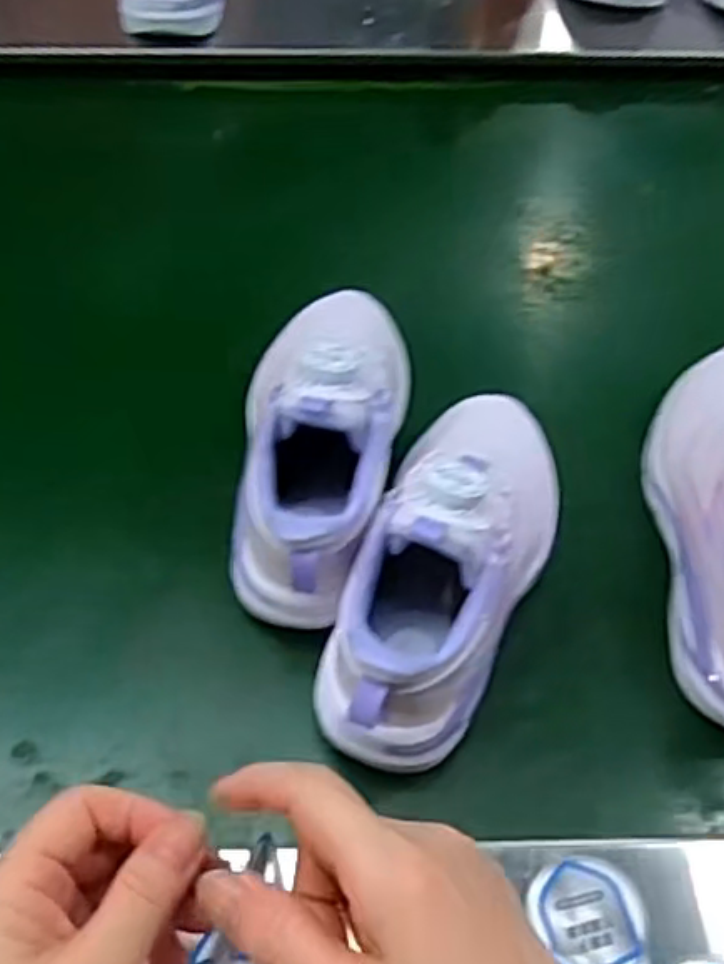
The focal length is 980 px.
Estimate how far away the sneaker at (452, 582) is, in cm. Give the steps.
Opposite edges: (523, 405), (356, 761)
Real size across the line of sight ~ 19.2 cm
Apparent size = sqrt((523 - 356)**2 + (761 - 405)**2) = 393 px
Distance = focal length * real size / apparent size = 980 * 19.2 / 393 = 47.9 cm
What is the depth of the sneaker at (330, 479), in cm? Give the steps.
Opposite edges: (360, 291), (266, 623)
Real size across the line of sight ~ 18.3 cm
Apparent size = sqrt((360 - 266)**2 + (623 - 291)**2) = 345 px
Distance = focal length * real size / apparent size = 980 * 18.3 / 345 = 52.0 cm
